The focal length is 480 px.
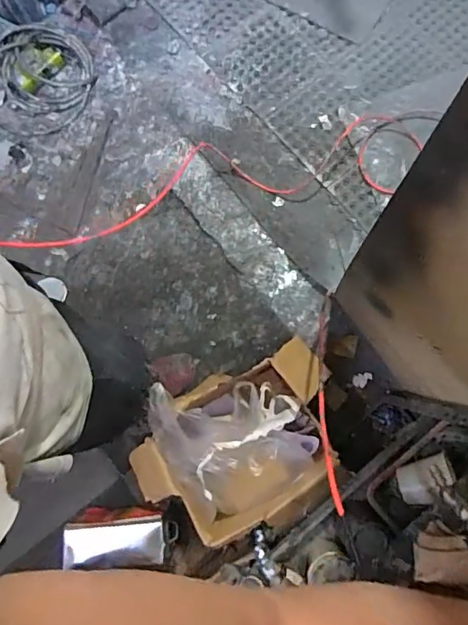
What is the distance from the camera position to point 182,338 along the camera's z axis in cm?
145.2

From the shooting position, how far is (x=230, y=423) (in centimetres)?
121.0

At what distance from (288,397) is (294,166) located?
28.93 inches

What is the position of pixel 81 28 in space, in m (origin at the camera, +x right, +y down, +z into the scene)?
(-0.538, -1.011, 1.625)

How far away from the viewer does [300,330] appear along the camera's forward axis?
1.421 metres

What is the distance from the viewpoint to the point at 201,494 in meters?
1.226

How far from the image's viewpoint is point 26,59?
155.6cm

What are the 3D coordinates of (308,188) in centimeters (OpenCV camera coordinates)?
(23.6, -39.4, 147.0)

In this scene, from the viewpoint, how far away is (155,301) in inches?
57.70

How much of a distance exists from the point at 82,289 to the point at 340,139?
93.5cm

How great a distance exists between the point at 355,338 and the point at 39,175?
1127mm

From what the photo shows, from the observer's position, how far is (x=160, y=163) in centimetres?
152.8

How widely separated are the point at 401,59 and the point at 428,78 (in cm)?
11.7

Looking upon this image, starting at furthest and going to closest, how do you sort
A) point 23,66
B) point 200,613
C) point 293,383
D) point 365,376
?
1. point 23,66
2. point 365,376
3. point 293,383
4. point 200,613

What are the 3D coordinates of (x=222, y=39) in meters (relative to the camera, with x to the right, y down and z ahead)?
(-0.037, -0.954, 1.585)

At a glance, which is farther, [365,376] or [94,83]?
[94,83]

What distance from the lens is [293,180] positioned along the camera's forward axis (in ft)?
4.843

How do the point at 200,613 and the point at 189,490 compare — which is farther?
the point at 189,490

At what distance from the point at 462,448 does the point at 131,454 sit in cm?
79.5

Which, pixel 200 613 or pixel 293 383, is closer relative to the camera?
pixel 200 613

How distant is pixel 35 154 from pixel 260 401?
42.71 inches

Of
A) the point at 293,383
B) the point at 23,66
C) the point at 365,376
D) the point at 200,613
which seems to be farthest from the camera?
the point at 23,66

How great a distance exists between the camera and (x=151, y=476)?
1247 millimetres
